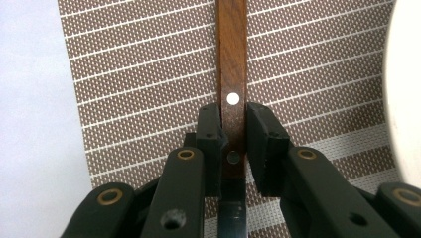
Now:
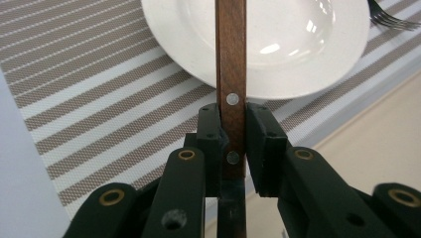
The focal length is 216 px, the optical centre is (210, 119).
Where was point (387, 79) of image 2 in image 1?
out of view
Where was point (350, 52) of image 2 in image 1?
out of view
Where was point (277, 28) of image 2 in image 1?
out of view
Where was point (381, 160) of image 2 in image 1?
out of view
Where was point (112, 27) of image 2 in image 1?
[266, 73]
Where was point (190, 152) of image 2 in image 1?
on the gripper
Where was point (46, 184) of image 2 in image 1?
out of view
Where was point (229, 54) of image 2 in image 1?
moved
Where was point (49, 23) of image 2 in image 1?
[161, 41]
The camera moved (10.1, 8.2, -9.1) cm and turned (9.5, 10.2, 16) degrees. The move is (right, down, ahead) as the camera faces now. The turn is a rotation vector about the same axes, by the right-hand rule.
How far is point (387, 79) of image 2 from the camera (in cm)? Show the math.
In image 1: out of view, so can't triangulate
Depth by eye: about 22.6 cm
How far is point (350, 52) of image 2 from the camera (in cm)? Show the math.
In image 1: out of view, so can't triangulate
Depth by eye: about 18.9 cm
